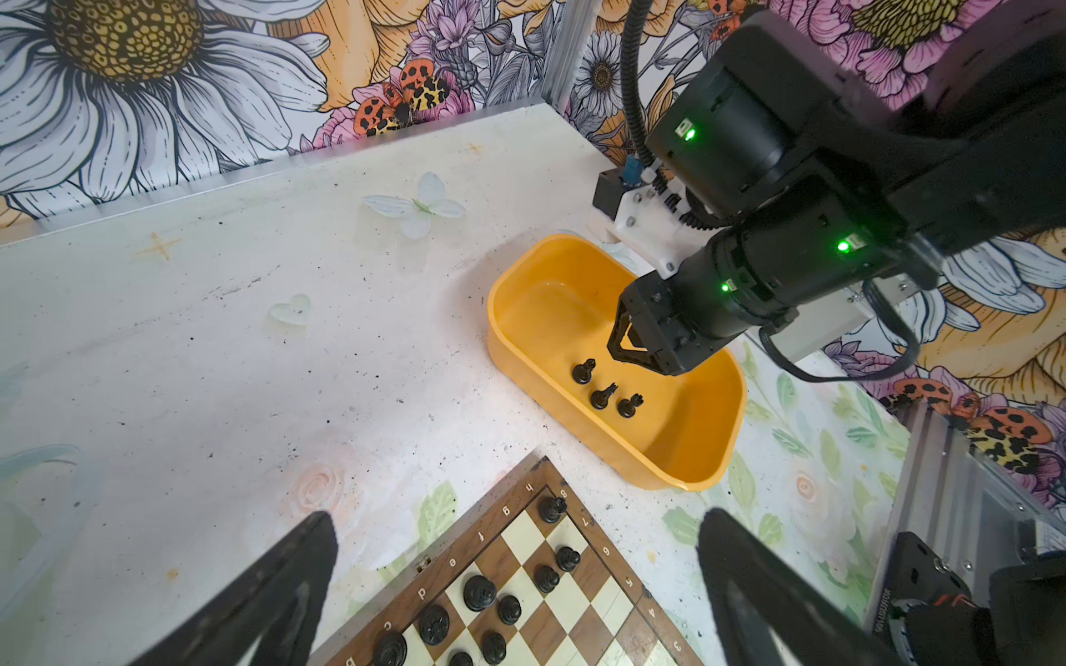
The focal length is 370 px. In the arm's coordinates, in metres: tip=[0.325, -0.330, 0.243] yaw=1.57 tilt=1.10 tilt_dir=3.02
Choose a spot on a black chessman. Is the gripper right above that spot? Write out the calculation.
Black chessman: at (435, 620)
Spot straight below the gripper: (444, 583)
Gap right in the image ≈ -0.005 m
Gap up in the image ≈ -0.019 m
Image right, in the arm's axes = (cos(yaw), sin(yaw)) = (cos(1.57), sin(1.57)) = (0.001, 1.000)
Image up, in the arm's axes = (-sin(yaw), cos(yaw)) = (-1.000, 0.001)
Move = gap right * image right + gap up * image up = -0.005 * (0.001, 1.000) + (-0.019) * (-1.000, 0.001) = (0.019, -0.005) m
New position = tip + move = (0.325, -0.330) + (0.019, -0.005) = (0.344, -0.335) m
Length of the move = sqrt(0.019^2 + (-0.005)^2) = 0.01965 m
Lined up (within 0.02 m)? 0.01965 < 0.02, so yes
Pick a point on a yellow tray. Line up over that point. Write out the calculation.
Yellow tray: at (553, 299)
Spot straight below the gripper: (444, 583)
Gap right in the image ≈ 0.096 m
Gap up in the image ≈ 0.259 m
Image right, in the arm's axes = (cos(yaw), sin(yaw)) = (cos(1.57), sin(1.57)) = (0.001, 1.000)
Image up, in the arm's axes = (-sin(yaw), cos(yaw)) = (-1.000, 0.001)
Move = gap right * image right + gap up * image up = 0.096 * (0.001, 1.000) + 0.259 * (-1.000, 0.001) = (-0.259, 0.096) m
New position = tip + move = (0.325, -0.330) + (-0.259, 0.096) = (0.066, -0.234) m
Length of the move = sqrt((-0.259)^2 + 0.096^2) = 0.276 m
Lined up before moving (within 0.02 m)? 0.276 >= 0.02, so no
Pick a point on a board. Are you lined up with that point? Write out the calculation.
Board: at (597, 622)
Spot straight below the gripper: (444, 583)
Gap right in the image ≈ 0.113 m
Gap up in the image ≈ -0.022 m
Image right, in the arm's axes = (cos(yaw), sin(yaw)) = (cos(1.57), sin(1.57)) = (0.001, 1.000)
Image up, in the arm's axes = (-sin(yaw), cos(yaw)) = (-1.000, 0.001)
Move = gap right * image right + gap up * image up = 0.113 * (0.001, 1.000) + (-0.022) * (-1.000, 0.001) = (0.022, 0.113) m
New position = tip + move = (0.325, -0.330) + (0.022, 0.113) = (0.347, -0.217) m
Length of the move = sqrt(0.022^2 + 0.113^2) = 0.115 m
Lined up (within 0.02 m)? 0.115 >= 0.02, so no
